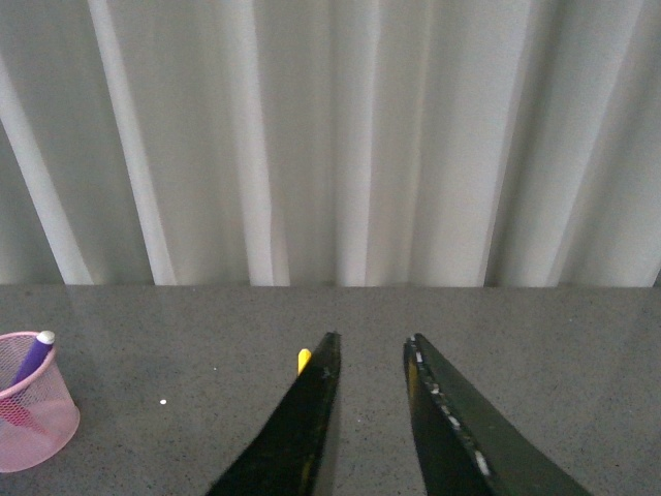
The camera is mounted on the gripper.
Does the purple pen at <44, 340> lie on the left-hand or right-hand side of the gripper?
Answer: left
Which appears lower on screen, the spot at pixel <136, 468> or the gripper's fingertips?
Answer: the spot at pixel <136, 468>
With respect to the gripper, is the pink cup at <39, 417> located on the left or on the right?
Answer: left
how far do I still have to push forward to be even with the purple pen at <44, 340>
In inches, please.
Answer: 7.8
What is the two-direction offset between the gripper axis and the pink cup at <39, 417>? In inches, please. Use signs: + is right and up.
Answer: [-10.8, -9.8]
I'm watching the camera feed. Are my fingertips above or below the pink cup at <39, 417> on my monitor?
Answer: above
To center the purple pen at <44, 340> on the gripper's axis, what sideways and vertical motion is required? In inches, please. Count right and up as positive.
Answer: [-10.4, -7.1]
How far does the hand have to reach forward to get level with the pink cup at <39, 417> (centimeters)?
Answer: 17.0
